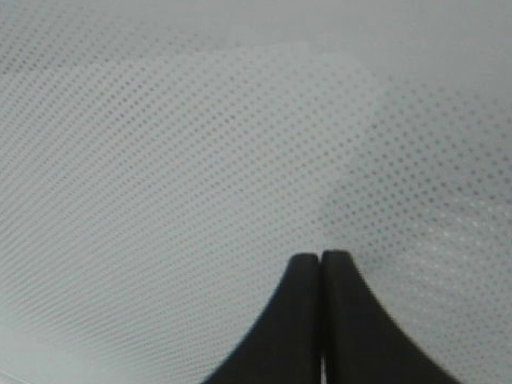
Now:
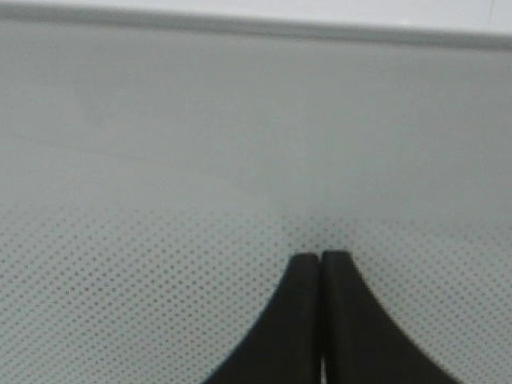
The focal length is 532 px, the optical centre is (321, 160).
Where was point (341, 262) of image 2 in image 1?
on the gripper
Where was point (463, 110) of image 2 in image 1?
out of view
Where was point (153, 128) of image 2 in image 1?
out of view
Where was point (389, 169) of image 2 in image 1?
out of view
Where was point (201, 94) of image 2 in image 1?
out of view
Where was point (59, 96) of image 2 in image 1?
out of view
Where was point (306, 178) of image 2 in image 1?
out of view
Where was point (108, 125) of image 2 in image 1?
out of view
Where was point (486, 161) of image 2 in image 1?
out of view
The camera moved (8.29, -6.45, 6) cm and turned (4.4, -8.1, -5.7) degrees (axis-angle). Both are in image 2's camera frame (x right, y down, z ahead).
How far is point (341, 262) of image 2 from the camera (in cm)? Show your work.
Match in image 1: it moves with the camera, so can't triangulate
Estimated depth ≈ 11.0 cm
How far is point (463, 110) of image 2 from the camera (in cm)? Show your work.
Match in image 1: out of view, so can't triangulate
Estimated depth ≈ 11.1 cm
